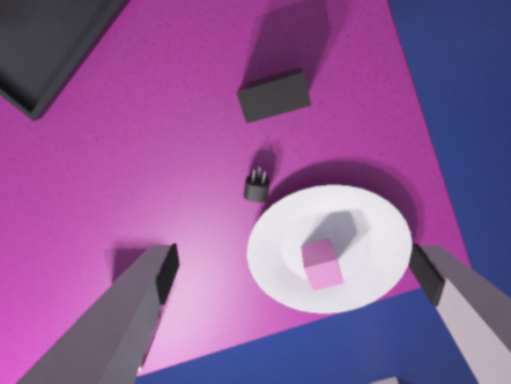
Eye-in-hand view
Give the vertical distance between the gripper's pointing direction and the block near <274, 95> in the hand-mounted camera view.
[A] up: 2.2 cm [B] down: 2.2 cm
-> A
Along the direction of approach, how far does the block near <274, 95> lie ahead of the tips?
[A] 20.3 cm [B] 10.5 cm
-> A
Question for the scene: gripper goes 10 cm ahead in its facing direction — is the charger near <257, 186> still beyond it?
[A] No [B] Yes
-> B
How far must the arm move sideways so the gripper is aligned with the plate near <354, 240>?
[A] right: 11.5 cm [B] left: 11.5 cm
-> A
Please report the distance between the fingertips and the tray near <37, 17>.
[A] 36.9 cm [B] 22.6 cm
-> A
